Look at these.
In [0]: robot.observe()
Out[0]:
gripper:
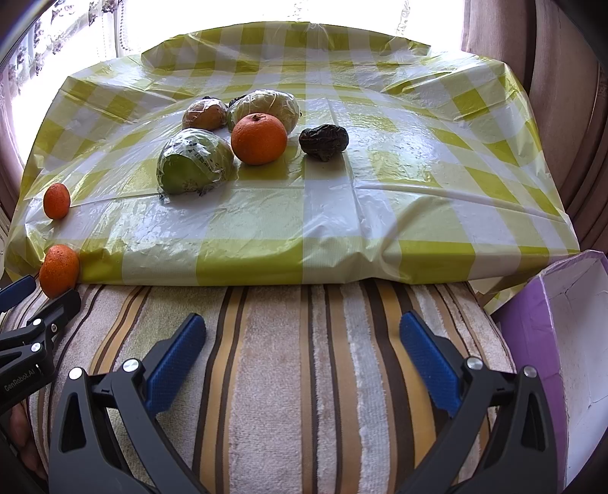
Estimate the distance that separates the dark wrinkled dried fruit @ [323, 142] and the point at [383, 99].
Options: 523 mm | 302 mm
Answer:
302 mm
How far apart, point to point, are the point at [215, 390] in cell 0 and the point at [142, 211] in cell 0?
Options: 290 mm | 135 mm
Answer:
135 mm
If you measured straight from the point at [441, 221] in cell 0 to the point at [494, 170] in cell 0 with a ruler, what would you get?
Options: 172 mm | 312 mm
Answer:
172 mm
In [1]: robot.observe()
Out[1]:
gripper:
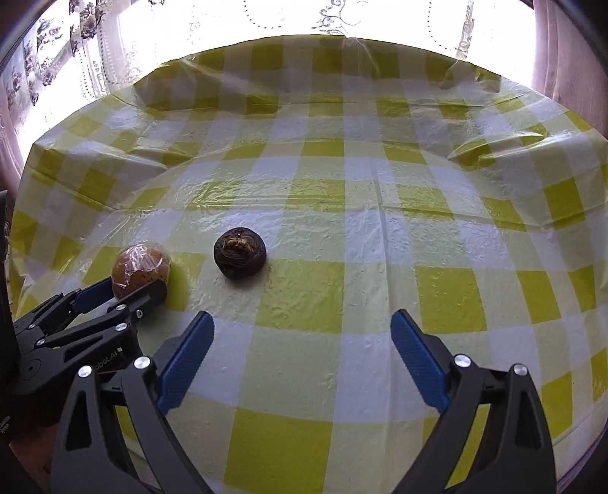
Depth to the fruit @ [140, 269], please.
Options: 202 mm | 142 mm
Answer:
142 mm
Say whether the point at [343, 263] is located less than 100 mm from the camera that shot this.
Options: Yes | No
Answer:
No
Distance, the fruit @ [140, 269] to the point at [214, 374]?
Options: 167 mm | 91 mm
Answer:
91 mm
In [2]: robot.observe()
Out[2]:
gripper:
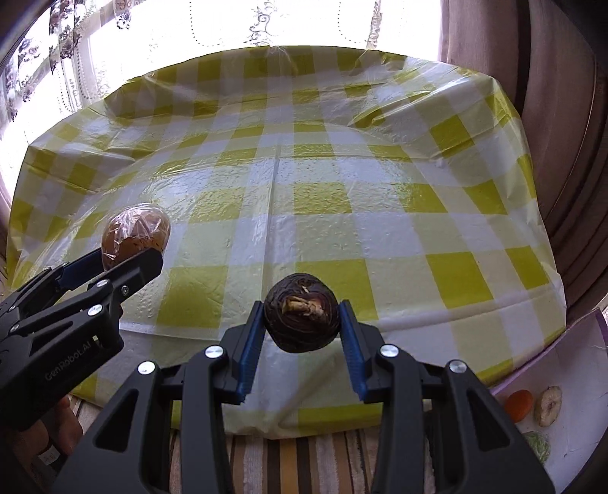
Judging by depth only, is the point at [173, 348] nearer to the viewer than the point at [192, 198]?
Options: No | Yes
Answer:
Yes
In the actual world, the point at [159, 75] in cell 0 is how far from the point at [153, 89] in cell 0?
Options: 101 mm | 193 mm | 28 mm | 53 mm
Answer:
101 mm
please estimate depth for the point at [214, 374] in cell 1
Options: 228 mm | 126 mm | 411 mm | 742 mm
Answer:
126 mm
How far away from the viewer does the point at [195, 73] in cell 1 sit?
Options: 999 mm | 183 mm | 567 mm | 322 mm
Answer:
322 mm
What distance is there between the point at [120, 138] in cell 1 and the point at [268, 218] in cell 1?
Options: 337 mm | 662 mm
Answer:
337 mm
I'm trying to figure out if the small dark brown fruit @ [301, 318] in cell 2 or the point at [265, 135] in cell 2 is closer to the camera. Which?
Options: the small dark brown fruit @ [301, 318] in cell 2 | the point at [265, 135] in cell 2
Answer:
the small dark brown fruit @ [301, 318] in cell 2
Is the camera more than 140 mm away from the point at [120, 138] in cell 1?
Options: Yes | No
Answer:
Yes
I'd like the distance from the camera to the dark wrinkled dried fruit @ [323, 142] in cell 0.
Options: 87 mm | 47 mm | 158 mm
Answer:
158 mm
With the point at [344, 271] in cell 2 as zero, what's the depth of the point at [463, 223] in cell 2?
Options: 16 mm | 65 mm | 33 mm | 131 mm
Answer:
33 mm
